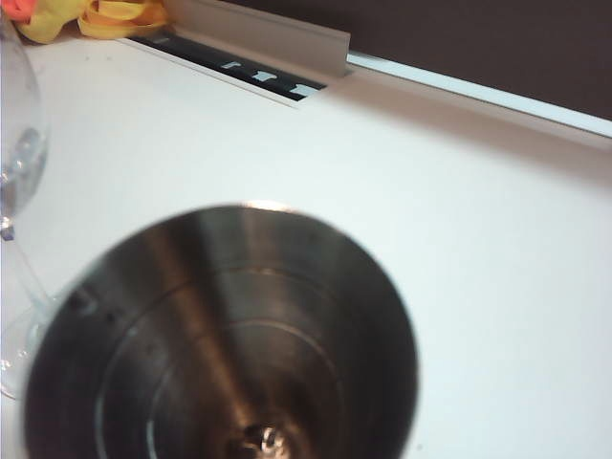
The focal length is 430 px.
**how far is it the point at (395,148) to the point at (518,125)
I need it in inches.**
I'd say 5.8 in.

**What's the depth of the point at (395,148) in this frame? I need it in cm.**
Depth: 43.2 cm.

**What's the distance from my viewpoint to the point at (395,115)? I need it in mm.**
Depth: 488 mm.

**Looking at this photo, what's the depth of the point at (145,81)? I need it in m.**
About 0.553 m.

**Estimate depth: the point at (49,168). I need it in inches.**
15.7 in.

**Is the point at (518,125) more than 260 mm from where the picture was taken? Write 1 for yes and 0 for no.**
1

